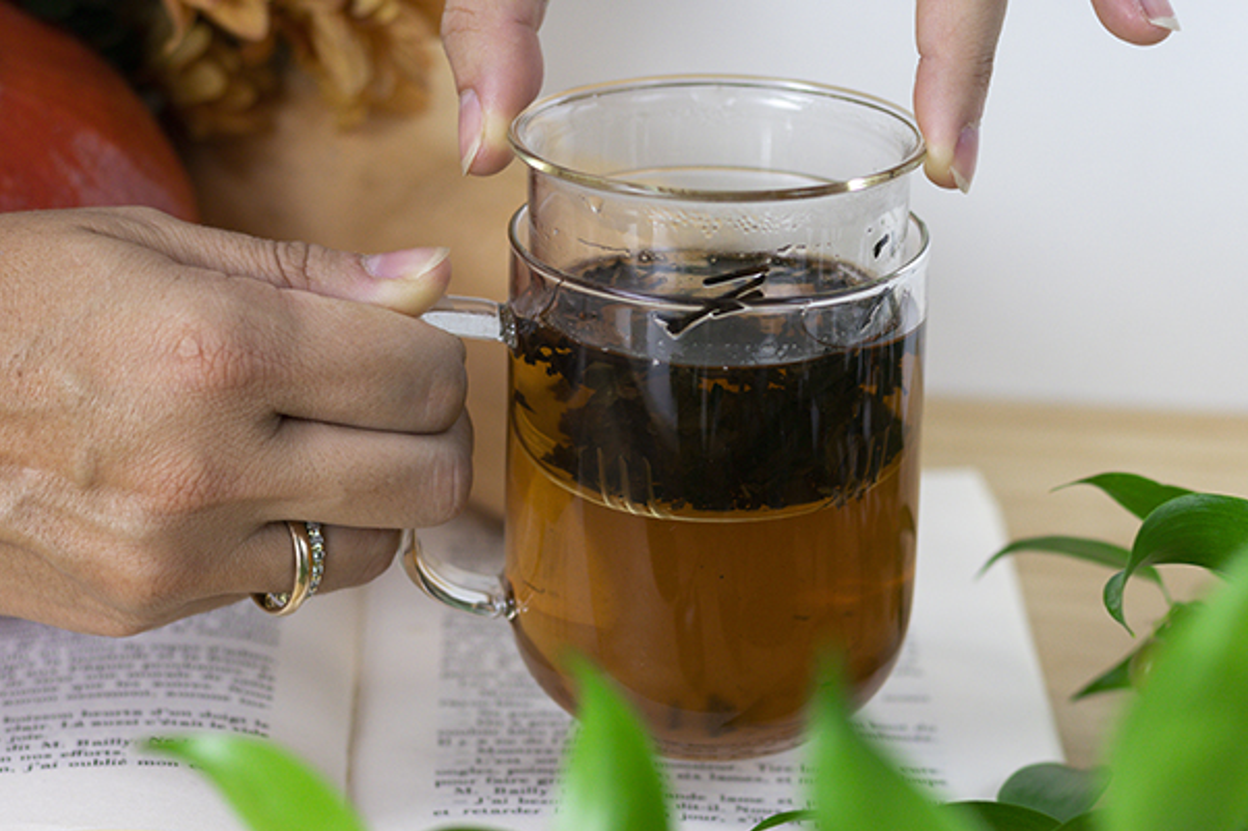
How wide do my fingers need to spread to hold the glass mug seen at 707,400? That'd be about 98 millimeters.
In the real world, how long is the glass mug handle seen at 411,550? I'd say 69 millimeters.
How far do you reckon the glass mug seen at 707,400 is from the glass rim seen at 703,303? They're about 18 millimeters apart.
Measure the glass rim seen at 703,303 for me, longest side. Roughly 79 millimeters.
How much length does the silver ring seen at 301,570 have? around 21 millimeters
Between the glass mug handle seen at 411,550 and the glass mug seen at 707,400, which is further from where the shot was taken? Probably the glass mug handle.
